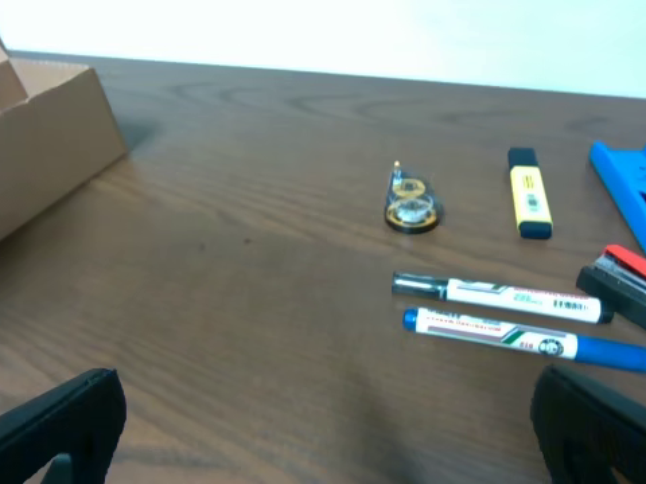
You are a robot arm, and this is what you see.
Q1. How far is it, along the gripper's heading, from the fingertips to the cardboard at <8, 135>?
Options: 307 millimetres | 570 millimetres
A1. 307 millimetres

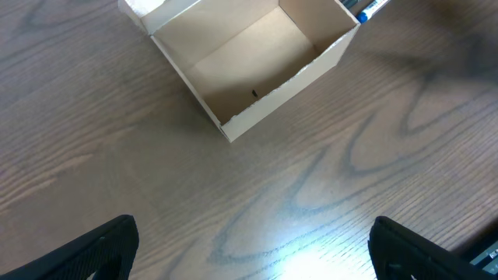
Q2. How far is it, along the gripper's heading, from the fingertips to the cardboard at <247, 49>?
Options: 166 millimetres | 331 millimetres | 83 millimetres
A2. 331 millimetres

